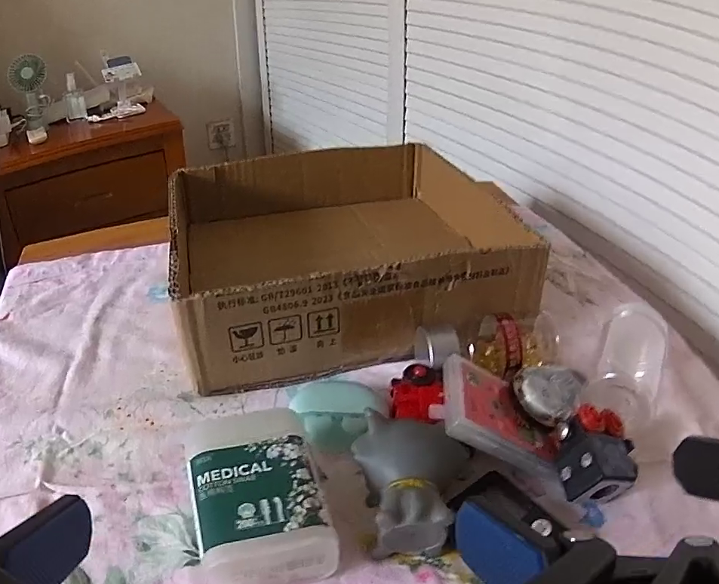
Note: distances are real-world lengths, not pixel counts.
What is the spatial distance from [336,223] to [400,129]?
0.516m

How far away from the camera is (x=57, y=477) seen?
28.8 cm

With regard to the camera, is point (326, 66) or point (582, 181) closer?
point (582, 181)

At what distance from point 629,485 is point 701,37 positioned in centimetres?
45.4

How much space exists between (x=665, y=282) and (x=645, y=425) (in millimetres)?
312

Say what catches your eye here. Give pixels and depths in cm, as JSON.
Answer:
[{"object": "floral-sheeted desk", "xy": [70, 390], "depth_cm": 35.5}, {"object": "grey figurine", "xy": [407, 488], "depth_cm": 25.0}, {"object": "mint-green case", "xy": [331, 416], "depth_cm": 31.7}, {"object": "red toy", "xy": [420, 390], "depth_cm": 32.7}, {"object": "cardboard box", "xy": [342, 283], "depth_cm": 33.9}]

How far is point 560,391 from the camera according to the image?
32.9 centimetres

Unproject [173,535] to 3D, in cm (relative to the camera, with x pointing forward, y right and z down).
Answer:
(26.4, -9.6, 12.7)

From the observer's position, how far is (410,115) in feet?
3.160

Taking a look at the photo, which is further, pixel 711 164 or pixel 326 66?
pixel 326 66

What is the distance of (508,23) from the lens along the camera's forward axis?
69.0 centimetres

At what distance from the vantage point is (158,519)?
271mm

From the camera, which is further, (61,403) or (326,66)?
(326,66)

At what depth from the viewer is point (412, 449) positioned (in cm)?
27.0

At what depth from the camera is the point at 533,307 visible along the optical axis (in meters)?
0.398

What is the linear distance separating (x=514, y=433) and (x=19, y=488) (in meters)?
0.292

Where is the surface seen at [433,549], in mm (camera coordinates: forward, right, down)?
(259, 40, 127)

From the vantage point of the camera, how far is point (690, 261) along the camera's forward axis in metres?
0.548
